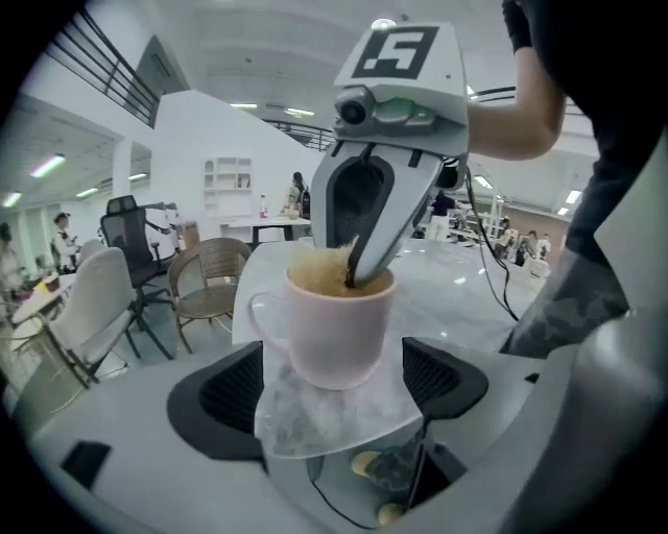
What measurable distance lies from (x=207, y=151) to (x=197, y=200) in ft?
3.224

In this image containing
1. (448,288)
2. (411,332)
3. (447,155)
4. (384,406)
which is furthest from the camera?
(448,288)

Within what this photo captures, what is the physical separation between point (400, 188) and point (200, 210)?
3680 mm

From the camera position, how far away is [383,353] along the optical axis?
159mm

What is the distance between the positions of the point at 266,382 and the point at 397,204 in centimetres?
18.1

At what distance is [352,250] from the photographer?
0.366 ft

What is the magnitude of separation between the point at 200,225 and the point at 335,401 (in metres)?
3.669

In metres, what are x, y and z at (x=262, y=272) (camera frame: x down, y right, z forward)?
(0.017, -0.163, 0.332)

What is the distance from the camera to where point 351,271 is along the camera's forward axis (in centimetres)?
11.1

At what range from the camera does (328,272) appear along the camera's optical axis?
0.109 metres

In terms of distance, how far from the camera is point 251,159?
2.568m

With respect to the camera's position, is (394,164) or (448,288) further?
(448,288)

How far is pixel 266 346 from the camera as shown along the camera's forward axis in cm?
15.2

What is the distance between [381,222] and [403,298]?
0.678 feet

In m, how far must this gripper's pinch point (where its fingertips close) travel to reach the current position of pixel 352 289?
0.036

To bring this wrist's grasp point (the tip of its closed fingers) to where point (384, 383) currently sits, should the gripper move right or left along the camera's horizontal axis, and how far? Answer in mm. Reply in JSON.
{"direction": "right", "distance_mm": 38}

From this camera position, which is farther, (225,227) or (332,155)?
(225,227)

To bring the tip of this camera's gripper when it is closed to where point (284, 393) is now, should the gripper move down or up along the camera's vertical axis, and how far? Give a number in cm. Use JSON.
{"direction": "down", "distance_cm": 5.7}

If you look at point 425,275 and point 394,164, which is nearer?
point 394,164

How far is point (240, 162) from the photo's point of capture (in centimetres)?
249.7

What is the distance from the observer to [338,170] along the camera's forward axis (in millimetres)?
123

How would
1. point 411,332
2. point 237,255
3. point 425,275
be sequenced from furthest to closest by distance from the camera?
point 237,255 → point 425,275 → point 411,332

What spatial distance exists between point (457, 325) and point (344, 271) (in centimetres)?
21.2

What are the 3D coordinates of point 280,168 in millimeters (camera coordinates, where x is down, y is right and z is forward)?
(-2025, -1166, 2899)

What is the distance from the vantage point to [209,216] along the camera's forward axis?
2.528m

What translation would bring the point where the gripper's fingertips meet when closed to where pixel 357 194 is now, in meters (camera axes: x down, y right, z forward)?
(-0.118, 0.012, 0.027)

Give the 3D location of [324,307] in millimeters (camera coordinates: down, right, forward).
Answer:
(27, -8, 99)
